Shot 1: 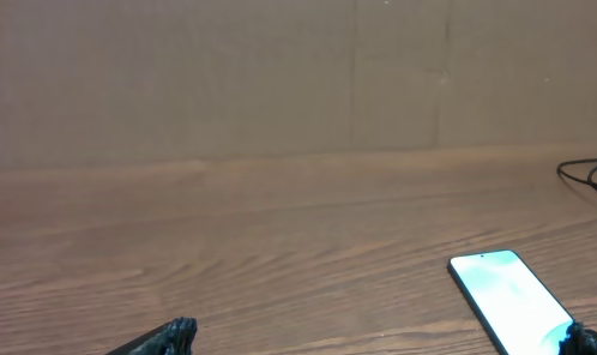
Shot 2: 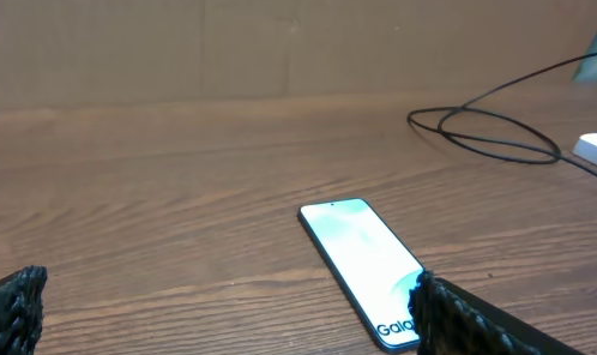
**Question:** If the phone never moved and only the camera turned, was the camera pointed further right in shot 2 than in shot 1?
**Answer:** yes

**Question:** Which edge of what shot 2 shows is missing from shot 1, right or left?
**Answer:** right

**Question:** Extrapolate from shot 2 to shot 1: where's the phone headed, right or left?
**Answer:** right

